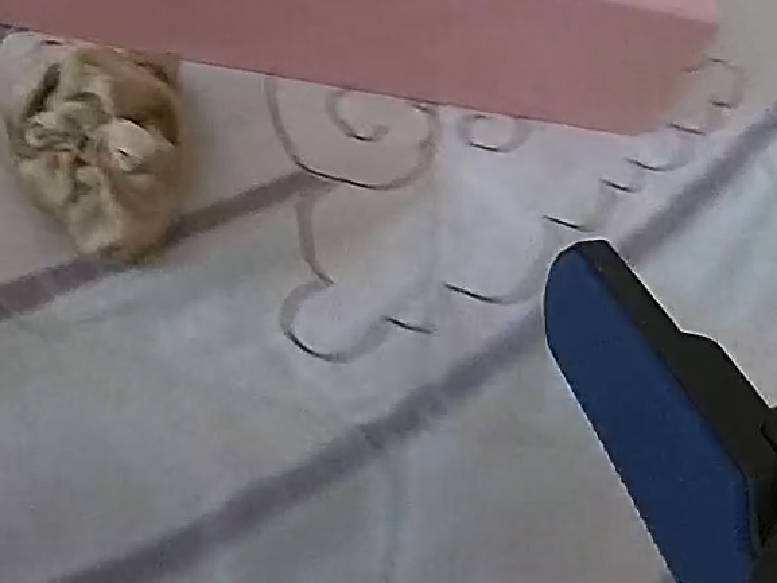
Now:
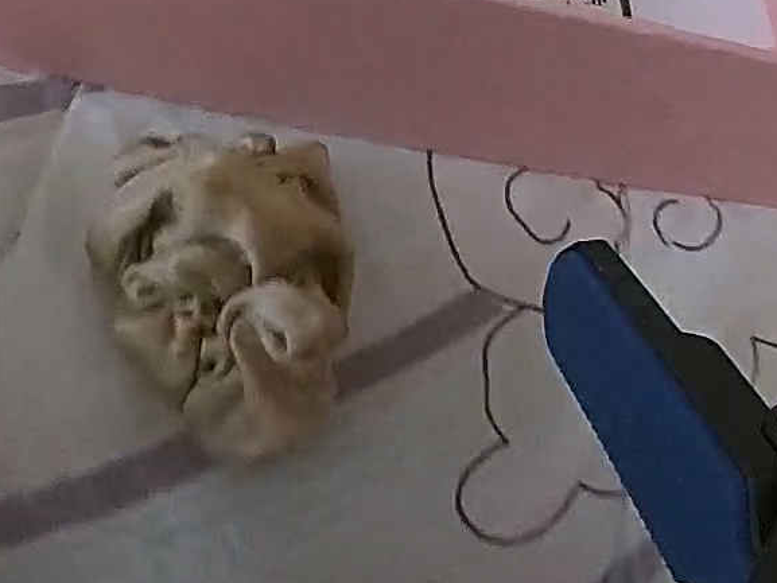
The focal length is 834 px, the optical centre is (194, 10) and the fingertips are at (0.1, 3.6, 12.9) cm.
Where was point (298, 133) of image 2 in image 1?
[162, 49]
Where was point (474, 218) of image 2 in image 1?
[305, 122]
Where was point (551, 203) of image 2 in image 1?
[371, 114]
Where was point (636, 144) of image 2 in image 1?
[446, 68]
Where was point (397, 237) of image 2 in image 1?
[240, 129]
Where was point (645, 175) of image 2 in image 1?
[456, 95]
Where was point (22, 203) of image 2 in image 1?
out of view
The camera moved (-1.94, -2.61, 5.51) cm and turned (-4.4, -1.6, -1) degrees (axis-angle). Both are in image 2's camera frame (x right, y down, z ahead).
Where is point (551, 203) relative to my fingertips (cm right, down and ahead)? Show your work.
Match in image 1: (371, 114)
Lens distortion: too large to triangulate
Depth by eye ~ 14.4 cm
Right of the camera ~ 6.7 cm
Down from the camera ~ 3.7 cm
From the fingertips = (right, down, depth) - fingertips = (6.7, 3.7, 14.4) - (0.1, 3.6, 12.9) = (6.6, 0.1, 1.5) cm
Between the fingers? no
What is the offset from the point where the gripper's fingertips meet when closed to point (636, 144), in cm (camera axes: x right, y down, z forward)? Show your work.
Match in image 1: (446, 68)
Lens distortion: too large to triangulate
Depth by eye ~ 13.5 cm
Right of the camera ~ 8.0 cm
Down from the camera ~ 2.5 cm
From the fingertips = (right, down, depth) - fingertips = (8.0, 2.5, 13.5) - (0.1, 3.6, 12.9) = (7.9, -1.1, 0.6) cm
Between the fingers? no
